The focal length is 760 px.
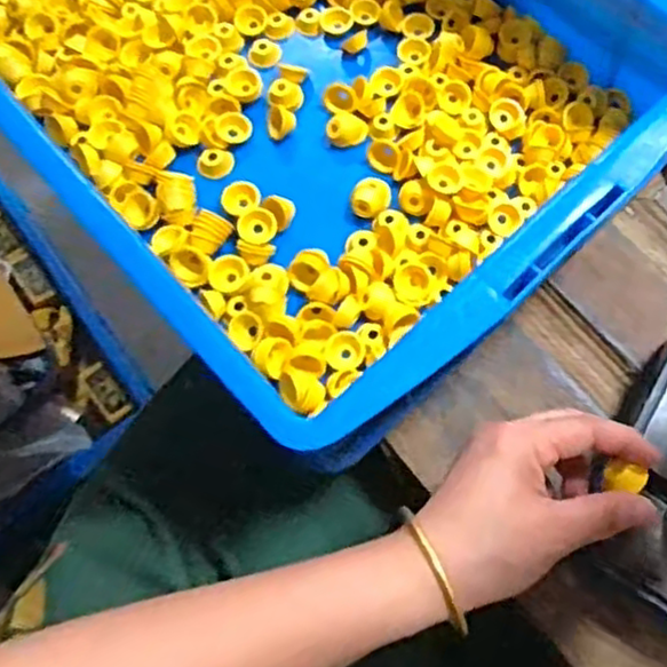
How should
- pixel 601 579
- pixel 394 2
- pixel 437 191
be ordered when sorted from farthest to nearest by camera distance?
1. pixel 394 2
2. pixel 437 191
3. pixel 601 579

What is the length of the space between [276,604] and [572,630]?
18.7cm

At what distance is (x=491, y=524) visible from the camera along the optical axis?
34.1 centimetres

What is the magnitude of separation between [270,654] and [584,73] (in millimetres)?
419

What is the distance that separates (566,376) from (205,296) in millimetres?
238

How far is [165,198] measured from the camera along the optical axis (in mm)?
520

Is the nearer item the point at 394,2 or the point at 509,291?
the point at 509,291

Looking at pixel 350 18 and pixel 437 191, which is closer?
pixel 437 191

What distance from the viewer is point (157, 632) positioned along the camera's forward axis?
0.34 meters

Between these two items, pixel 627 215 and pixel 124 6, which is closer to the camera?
pixel 627 215

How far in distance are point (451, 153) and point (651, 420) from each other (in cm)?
22.2

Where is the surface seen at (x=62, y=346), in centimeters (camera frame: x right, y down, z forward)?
(-33.0, 0.8, 104.0)

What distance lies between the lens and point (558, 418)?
369mm

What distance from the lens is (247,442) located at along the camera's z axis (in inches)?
20.96

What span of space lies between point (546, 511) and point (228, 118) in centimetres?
35.0

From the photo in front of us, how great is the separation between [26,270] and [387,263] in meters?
0.71

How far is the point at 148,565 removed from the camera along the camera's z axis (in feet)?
1.70

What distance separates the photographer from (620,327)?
1.602 feet

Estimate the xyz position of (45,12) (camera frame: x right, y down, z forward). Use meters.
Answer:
(-0.213, -0.242, 0.583)

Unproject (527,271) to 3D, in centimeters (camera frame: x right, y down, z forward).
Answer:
(10.3, -3.2, 39.1)

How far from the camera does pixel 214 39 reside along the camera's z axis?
56.5 centimetres

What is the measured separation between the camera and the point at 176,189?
524 millimetres

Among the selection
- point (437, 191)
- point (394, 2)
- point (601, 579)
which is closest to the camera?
point (601, 579)
